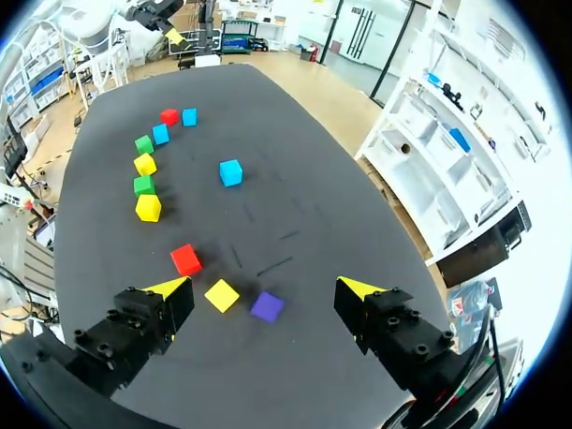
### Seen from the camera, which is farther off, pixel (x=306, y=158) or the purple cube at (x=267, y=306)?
pixel (x=306, y=158)

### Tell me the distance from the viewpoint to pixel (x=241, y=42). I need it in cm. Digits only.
270.3

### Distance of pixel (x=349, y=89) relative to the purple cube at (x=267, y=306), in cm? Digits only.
346.6

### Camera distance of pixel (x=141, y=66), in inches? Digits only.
81.7

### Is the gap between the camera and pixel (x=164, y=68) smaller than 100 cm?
no

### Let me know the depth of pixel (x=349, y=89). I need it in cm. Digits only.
268.5

